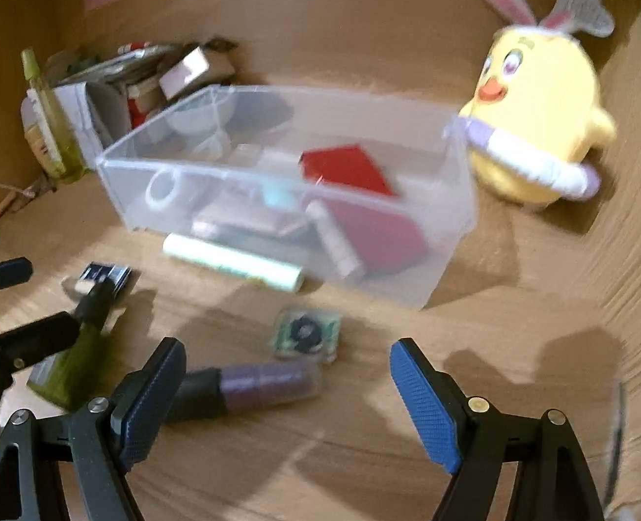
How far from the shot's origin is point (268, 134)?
301mm

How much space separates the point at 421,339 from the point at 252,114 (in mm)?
267

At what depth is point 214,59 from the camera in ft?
0.97

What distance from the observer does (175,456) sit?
0.12 meters

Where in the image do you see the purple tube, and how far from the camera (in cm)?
(262,383), 12.9 cm

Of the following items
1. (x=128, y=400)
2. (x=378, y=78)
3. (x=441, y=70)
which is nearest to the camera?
(x=128, y=400)

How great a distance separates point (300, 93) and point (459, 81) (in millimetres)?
202

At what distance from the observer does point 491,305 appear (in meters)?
0.18

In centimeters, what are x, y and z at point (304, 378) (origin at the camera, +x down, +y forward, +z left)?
(5.6, 13.6, 0.7)

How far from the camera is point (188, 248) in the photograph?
7.90 inches

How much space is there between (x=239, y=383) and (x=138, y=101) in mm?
356

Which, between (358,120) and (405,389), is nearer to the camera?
(405,389)

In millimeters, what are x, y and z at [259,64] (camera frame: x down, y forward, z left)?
(-259, 334, 73)

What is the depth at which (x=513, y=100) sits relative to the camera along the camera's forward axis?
184 mm

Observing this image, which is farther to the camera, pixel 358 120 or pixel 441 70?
pixel 441 70

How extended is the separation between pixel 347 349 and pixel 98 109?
14.48 inches

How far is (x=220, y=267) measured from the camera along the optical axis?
0.640 feet

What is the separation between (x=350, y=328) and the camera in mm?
173
